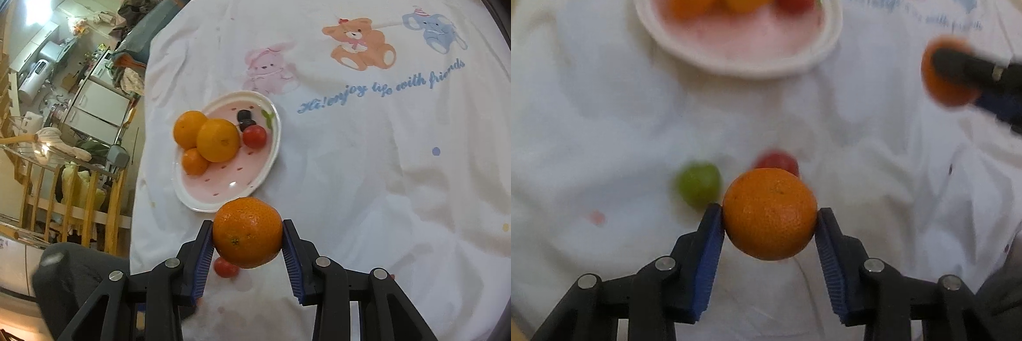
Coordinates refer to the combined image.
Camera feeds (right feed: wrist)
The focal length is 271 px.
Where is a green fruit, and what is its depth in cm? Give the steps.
Pixel: (698, 183)
Edges: (679, 197), (720, 172)
Span in pixels = √((720 - 679)² + (197 - 172)²) = 48 px
Physical span ≈ 3.2 cm
Depth = focal length × physical span / span in pixels = 271 × 3.2 / 48 = 18.1 cm
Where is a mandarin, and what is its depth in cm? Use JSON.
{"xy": [770, 213], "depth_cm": 10.4}
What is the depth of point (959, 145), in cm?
25.3
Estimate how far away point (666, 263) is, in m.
0.07
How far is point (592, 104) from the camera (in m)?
0.17
